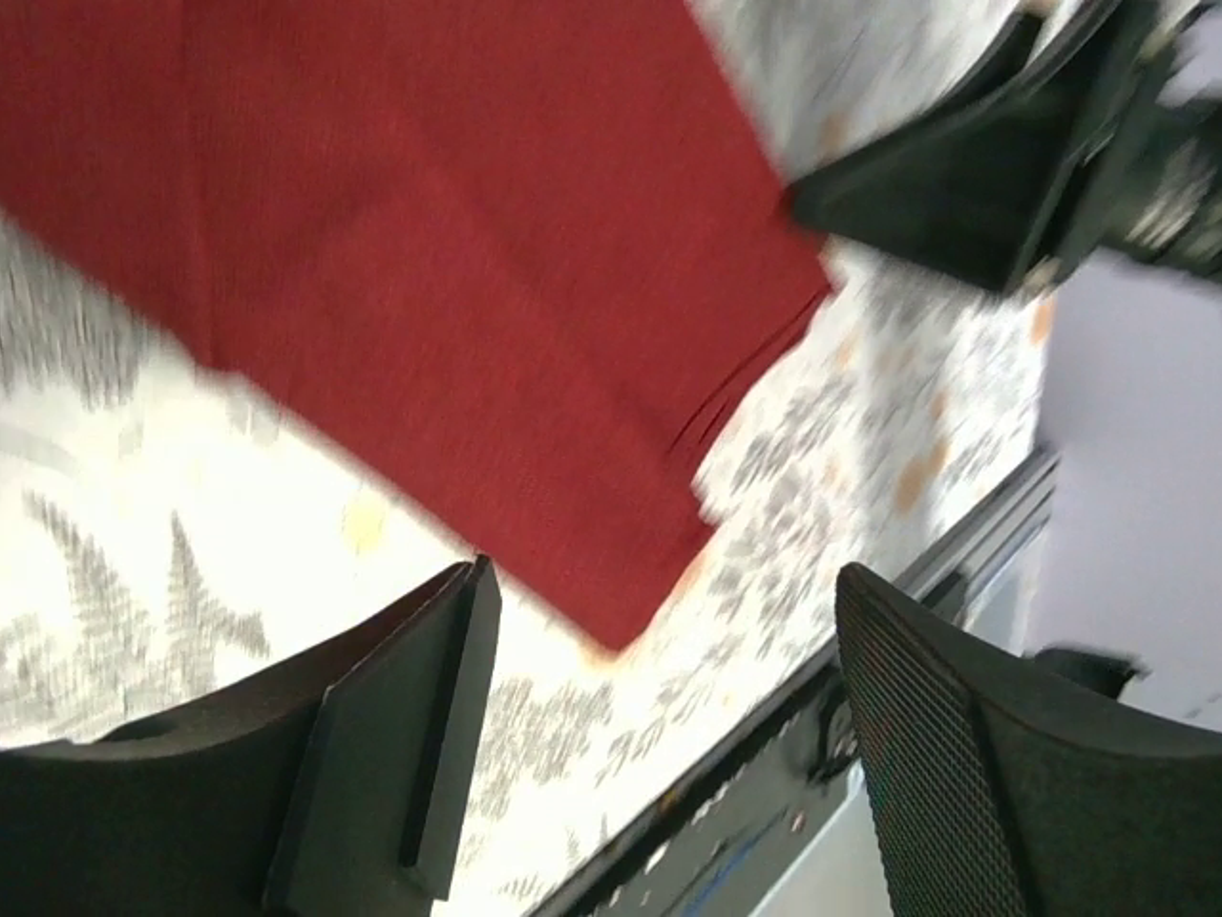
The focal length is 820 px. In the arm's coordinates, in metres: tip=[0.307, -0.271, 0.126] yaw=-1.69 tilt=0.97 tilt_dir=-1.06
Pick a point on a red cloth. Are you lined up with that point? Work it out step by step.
Red cloth: at (428, 201)
Going straight down, the gripper lands at: (353, 444)
Offset right in the image ≈ 0.028 m
Offset up in the image ≈ 0.060 m
Image right, in the arm's axes = (cos(yaw), sin(yaw)) = (cos(-1.69), sin(-1.69)) = (-0.119, -0.993)
Image up, in the arm's axes = (-sin(yaw), cos(yaw)) = (0.993, -0.119)
Move = offset right × image right + offset up × image up = 0.028 × (-0.119, -0.993) + 0.060 × (0.993, -0.119) = (0.056, -0.035) m
Target = tip + move = (0.307, -0.271) + (0.056, -0.035) = (0.363, -0.306) m
Length of the move = √(0.056² + (-0.035)²) = 0.066 m
Lined up (within 0.02 m)? 0.066 ≥ 0.02, so no
